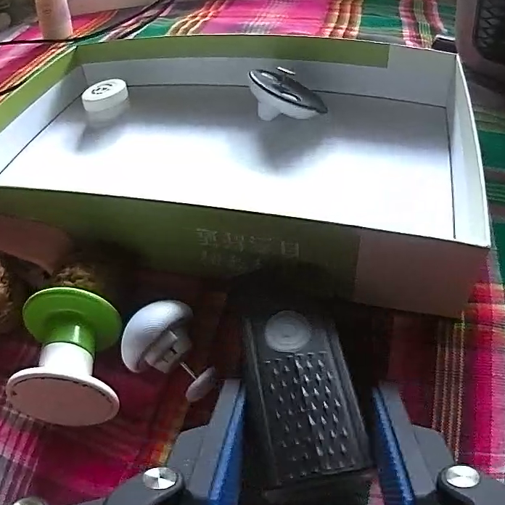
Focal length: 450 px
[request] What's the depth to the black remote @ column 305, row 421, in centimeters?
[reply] 10.1
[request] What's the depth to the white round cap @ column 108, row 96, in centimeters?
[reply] 21.4
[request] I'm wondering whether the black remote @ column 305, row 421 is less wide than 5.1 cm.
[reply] yes
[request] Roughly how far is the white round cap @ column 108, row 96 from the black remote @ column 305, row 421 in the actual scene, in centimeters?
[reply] 20.6
